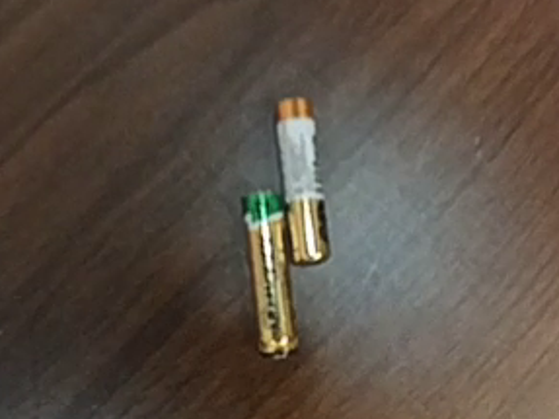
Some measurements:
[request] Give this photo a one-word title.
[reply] Batteries
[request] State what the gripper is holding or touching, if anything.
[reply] Nothing; no gripper is visible.
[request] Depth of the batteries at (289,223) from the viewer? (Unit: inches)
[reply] about 6.7in
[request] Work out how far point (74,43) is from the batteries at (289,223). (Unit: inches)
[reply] about 3.4in
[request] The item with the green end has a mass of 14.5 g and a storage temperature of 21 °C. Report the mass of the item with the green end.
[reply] Its mass is 14.5 g.
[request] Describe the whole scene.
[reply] Two small cylindrical batteries lie side by side on a dark brown wood-grain surface. One is gold with a green end, and the other is white and gold with a copper-coloured end. The image is slightly blurry, and nothing else is on the visible part of the surface.
